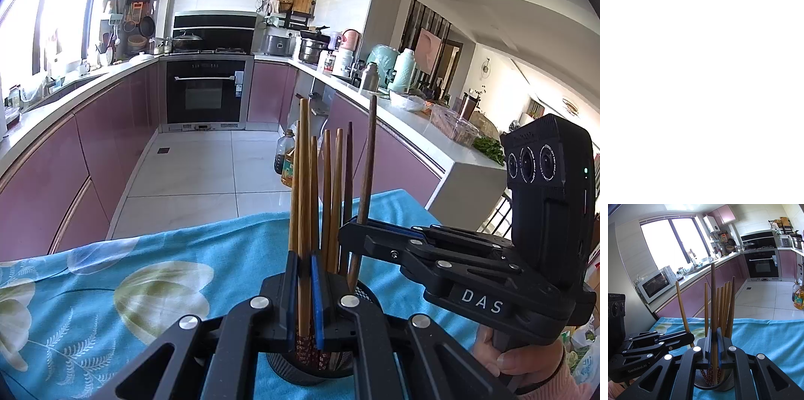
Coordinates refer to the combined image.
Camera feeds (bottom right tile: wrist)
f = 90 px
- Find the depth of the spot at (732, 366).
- 5.7 centimetres
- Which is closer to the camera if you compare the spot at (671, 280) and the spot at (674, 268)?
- the spot at (671, 280)
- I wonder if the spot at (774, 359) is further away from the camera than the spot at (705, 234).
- no
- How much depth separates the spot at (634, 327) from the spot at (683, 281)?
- 54.2 centimetres
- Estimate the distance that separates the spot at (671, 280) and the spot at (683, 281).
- 14.1 centimetres
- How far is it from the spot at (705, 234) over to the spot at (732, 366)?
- 253.2 centimetres
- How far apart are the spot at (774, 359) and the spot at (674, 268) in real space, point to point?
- 175.8 centimetres
